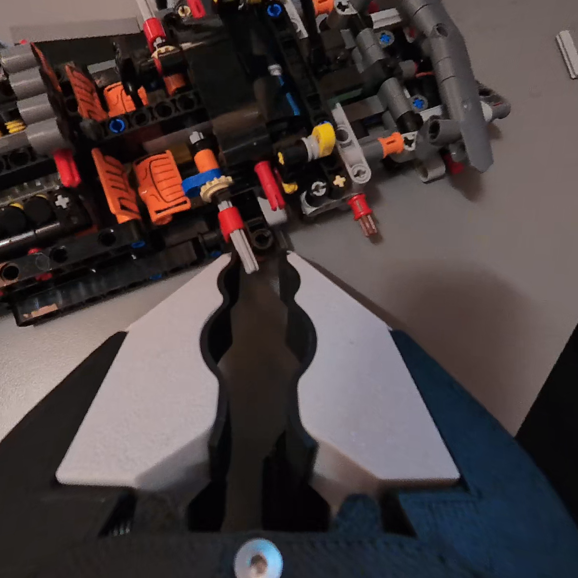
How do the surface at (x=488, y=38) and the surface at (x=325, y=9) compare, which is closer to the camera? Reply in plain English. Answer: In the comparison between the surface at (x=488, y=38) and the surface at (x=325, y=9), the closer to the camera is the surface at (x=325, y=9).
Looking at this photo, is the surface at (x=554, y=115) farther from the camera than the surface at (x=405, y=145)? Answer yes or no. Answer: Yes
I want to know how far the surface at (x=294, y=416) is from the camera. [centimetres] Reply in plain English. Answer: The surface at (x=294, y=416) has a depth from the camera of 7.3 centimetres.
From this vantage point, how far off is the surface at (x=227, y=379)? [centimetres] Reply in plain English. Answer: The surface at (x=227, y=379) is at a depth of 14.3 centimetres.
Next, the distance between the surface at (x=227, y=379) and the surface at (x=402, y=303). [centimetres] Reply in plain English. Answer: The segment joining the surface at (x=227, y=379) and the surface at (x=402, y=303) has a length of 7.5 centimetres.
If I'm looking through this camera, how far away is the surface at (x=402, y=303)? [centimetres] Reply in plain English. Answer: From where the picture was taken, the surface at (x=402, y=303) is about 15.8 centimetres away.
